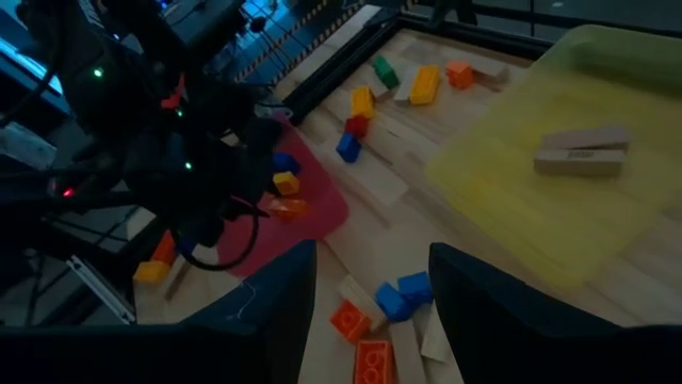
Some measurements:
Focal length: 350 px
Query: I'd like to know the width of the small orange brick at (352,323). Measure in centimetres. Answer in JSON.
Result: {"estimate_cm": 3.7}
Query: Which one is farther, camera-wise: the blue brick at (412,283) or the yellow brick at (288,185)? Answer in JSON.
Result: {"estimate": "yellow brick"}
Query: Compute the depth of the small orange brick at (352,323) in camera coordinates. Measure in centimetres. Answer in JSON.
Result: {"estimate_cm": 35.8}
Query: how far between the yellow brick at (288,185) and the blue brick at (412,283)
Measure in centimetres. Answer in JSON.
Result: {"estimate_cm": 27.3}
